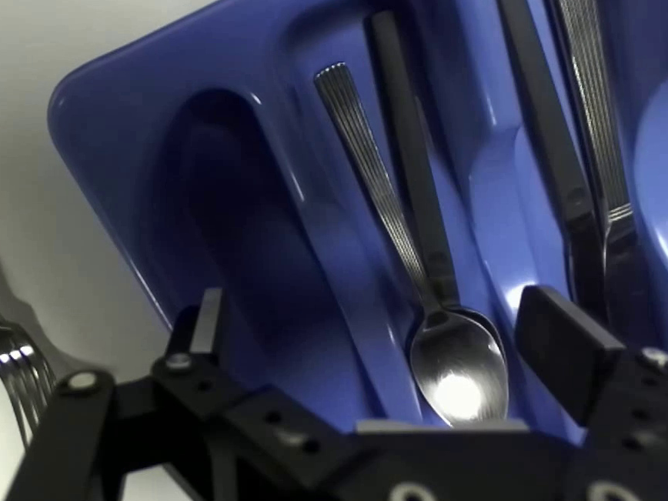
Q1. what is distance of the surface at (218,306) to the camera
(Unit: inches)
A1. The camera is 5.6 in from the surface at (218,306).

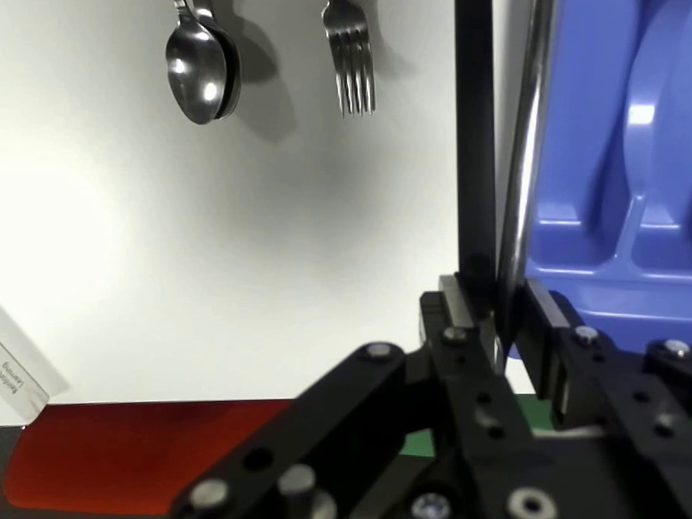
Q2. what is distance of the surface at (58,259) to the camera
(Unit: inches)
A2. The camera is 19.9 in from the surface at (58,259).

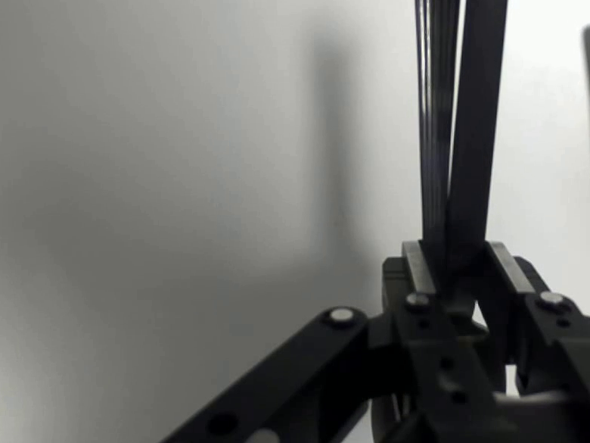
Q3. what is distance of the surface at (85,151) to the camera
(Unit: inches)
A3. The camera is 10.0 in from the surface at (85,151).

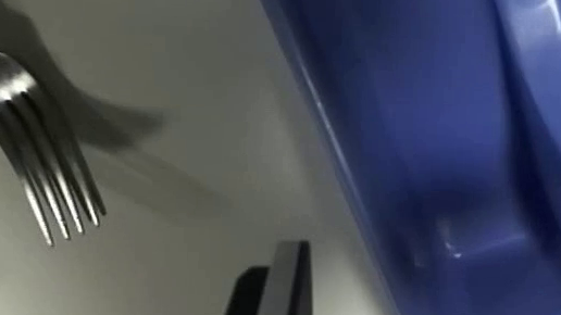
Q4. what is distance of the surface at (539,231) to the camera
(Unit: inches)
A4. The camera is 11.0 in from the surface at (539,231).

